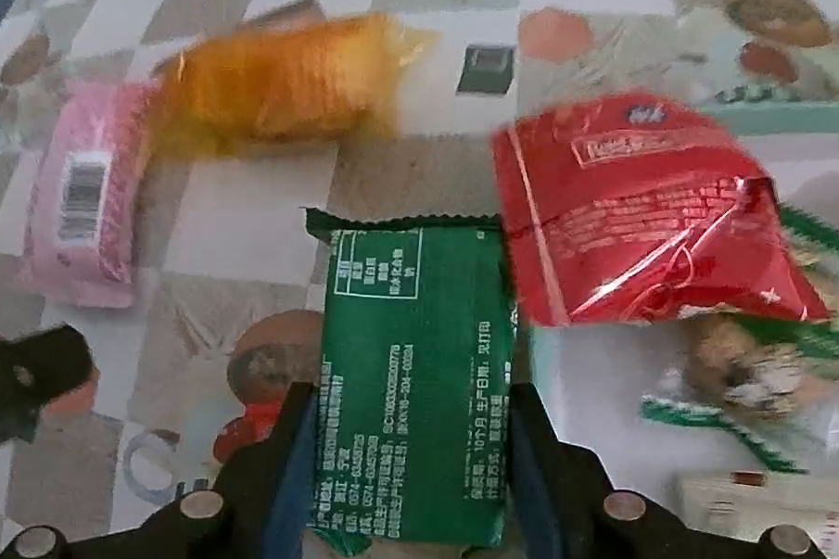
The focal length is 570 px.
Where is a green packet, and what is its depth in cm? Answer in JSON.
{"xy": [418, 307], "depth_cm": 11.5}
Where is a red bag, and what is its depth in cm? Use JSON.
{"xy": [634, 207], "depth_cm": 12.1}
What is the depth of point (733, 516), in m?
0.117
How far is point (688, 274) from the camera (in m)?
0.119
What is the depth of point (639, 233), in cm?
11.9
